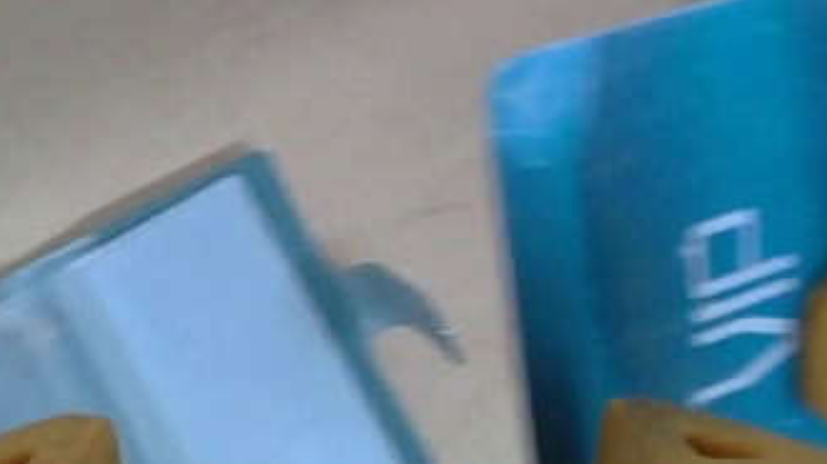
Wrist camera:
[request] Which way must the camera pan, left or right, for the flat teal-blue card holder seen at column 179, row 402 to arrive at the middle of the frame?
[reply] left
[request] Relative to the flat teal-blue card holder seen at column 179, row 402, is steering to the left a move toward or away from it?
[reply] toward
